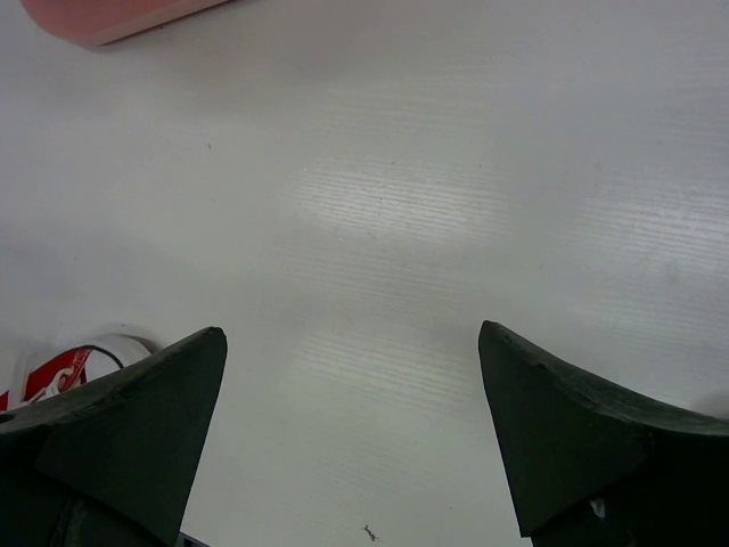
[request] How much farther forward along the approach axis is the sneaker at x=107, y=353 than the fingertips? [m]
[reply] 0.110 meters
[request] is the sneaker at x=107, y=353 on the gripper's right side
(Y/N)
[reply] N
